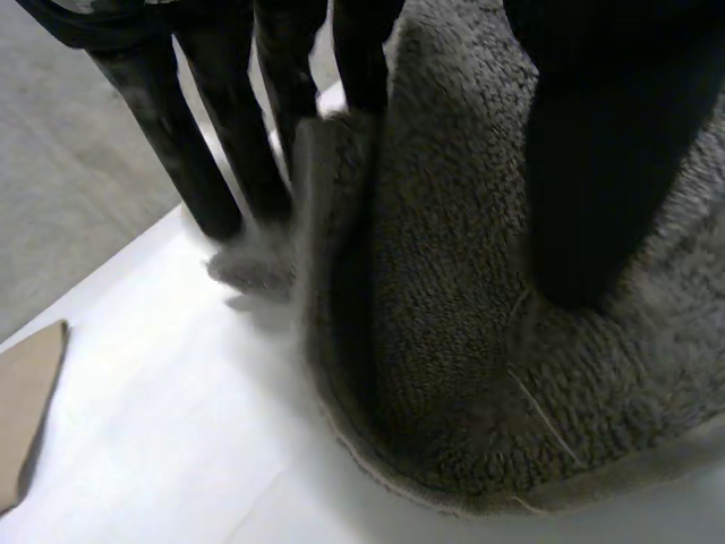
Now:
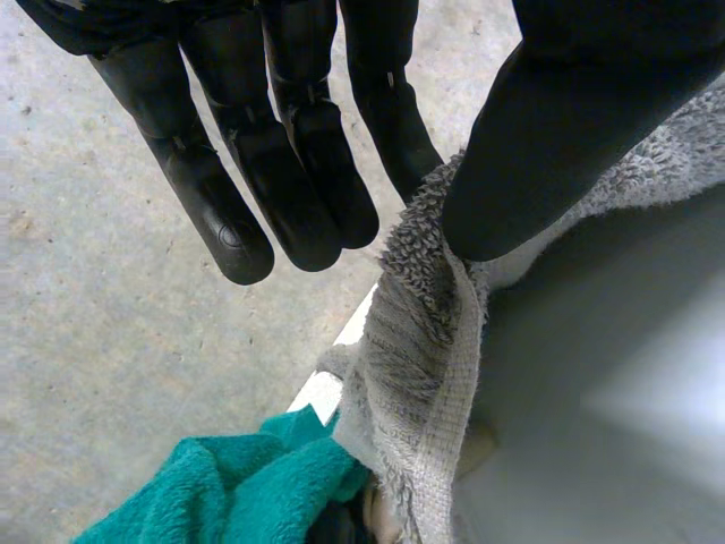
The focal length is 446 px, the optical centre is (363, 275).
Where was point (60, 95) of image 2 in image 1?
out of view
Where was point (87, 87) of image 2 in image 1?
out of view
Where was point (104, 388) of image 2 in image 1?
out of view
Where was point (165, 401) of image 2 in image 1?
out of view
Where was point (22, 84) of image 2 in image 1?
out of view
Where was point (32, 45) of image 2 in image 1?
out of view
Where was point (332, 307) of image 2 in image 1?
[50, 270]
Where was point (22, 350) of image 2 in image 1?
out of view
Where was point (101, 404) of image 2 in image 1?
out of view
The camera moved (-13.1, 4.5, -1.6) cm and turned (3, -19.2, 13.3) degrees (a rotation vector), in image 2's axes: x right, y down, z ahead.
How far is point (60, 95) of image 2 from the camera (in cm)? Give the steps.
Match in image 1: out of view, so can't triangulate
Estimated depth ≈ 55.0 cm
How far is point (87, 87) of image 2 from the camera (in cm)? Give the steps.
Match in image 1: out of view, so can't triangulate
Estimated depth ≈ 56.0 cm
